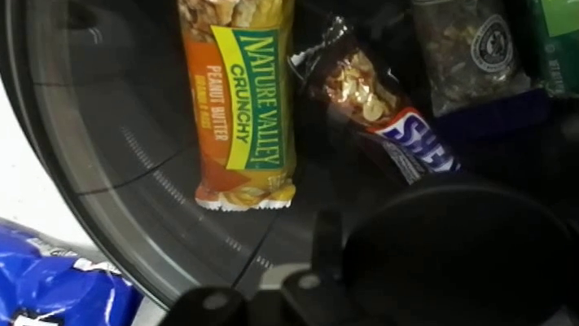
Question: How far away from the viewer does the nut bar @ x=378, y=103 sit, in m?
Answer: 0.224

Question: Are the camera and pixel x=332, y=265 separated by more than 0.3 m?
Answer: no

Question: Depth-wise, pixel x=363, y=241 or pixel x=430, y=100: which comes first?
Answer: pixel x=363, y=241

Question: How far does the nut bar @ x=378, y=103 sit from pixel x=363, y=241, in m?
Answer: 0.089

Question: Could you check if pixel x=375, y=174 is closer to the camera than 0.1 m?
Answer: no

